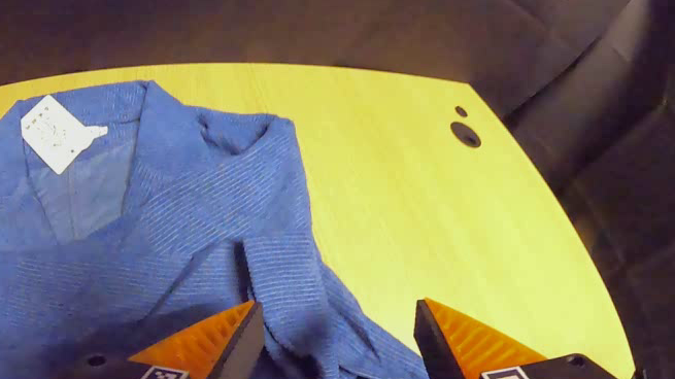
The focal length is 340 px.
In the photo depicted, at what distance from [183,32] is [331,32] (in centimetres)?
15.6

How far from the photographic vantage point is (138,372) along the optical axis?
0.223 ft

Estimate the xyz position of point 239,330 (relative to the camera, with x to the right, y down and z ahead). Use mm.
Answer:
(-38, 62, 114)

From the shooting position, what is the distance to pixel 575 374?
0.201 feet

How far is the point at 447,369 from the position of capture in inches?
3.65

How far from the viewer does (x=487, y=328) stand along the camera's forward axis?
11.0 cm

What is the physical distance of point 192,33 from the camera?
0.807 ft

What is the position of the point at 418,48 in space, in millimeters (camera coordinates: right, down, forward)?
(105, -207, 383)

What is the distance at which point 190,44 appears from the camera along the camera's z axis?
25.8 cm

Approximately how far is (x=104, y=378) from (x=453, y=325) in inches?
4.90

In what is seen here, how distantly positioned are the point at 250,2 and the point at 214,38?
53 millimetres

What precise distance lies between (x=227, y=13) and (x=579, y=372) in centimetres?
34.3

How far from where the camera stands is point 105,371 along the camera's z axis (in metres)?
0.06

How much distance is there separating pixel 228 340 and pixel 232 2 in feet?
0.93

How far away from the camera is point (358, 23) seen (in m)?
0.32

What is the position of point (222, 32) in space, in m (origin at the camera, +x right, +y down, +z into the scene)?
(-0.108, -0.167, 0.262)

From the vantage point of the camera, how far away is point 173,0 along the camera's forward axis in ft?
0.67
